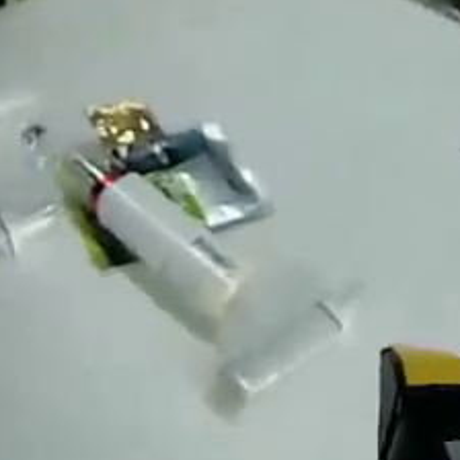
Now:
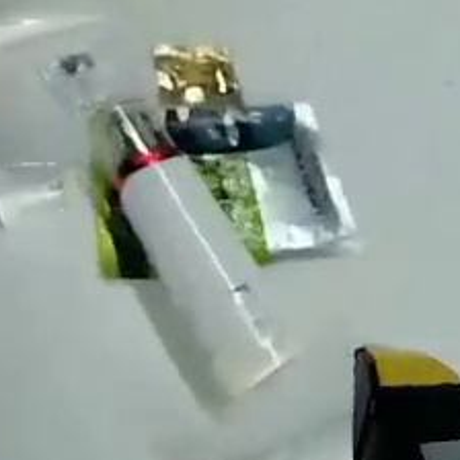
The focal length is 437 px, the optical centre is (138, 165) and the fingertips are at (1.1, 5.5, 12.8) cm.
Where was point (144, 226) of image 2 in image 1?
[120, 229]
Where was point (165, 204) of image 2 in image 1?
[131, 205]
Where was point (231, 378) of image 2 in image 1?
[209, 307]
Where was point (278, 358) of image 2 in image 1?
[234, 282]
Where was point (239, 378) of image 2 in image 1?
[215, 305]
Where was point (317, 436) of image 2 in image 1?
[291, 328]
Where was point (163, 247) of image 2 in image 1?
[137, 239]
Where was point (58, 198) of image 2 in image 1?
[51, 223]
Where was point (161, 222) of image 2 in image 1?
[131, 218]
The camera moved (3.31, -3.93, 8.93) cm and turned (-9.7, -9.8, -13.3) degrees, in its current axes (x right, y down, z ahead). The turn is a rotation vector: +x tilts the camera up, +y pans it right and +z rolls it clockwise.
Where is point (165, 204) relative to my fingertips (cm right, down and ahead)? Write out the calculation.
Match in image 1: (131, 205)
Lens distortion: small
Without the rotation = (131, 205) rotated by (9.7, 9.8, 13.3) degrees = (205, 137)
Disparity in y = 137 - 204 = -67 px
Pixels from centre = 137 - 165 = -28 px
Depth = (focal length * move down - pixels from centre * move ahead) / disparity = (437 * (-3.93) - (-28) * 8.93) / (-67) = (-1717.41 - (-250.04)) / (-67) = -1467.37 / (-67) = 21.9 cm
Right of the camera = (x - centre x) * depth / focal length = (165 - 138) * 21.9 / 437 = 1.4 cm
Down from the camera = (y - centre y) * depth / focal length = (204 - 165) * 21.9 / 437 = 2.0 cm
From the fingertips = (right, down, depth) - fingertips = (1.4, 2.0, 21.9) - (1.1, 5.5, 12.8) = (0.3, -3.5, 9.1) cm
Between the fingers? no
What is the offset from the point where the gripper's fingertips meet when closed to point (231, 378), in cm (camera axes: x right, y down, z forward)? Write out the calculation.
Match in image 1: (209, 307)
Lens distortion: too large to triangulate
Estimated depth ≈ 17.3 cm
Right of the camera ≈ 4.1 cm
Down from the camera ≈ 9.4 cm
From the fingertips = (right, down, depth) - fingertips = (4.1, 9.4, 17.3) - (1.1, 5.5, 12.8) = (3.0, 3.9, 4.5) cm
Between the fingers? no
